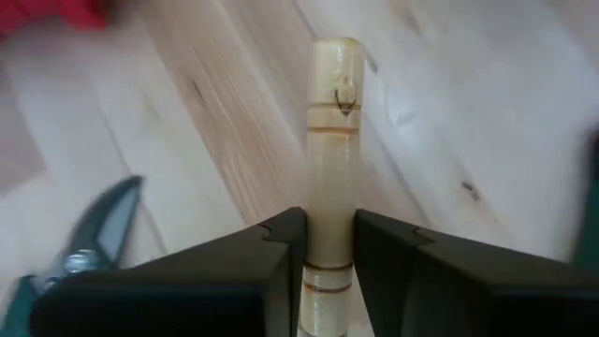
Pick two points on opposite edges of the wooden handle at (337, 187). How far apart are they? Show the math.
Actual size ≈ 1.5 cm
Opposite edges: (308, 186), (357, 188)
Size in pixels = √((357 - 308)² + (188 - 186)²) = 49 px
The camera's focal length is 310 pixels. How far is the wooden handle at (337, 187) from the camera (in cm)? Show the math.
Depth = focal length × actual size / size in pixels = 310 × 1.5 / 49 = 9.5 cm
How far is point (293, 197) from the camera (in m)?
0.15
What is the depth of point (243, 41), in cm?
15.8
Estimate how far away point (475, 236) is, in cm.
13.7
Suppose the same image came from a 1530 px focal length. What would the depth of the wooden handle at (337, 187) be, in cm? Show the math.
Depth = focal length × actual size / size in pixels = 1530 × 1.5 / 49 = 46.8 cm
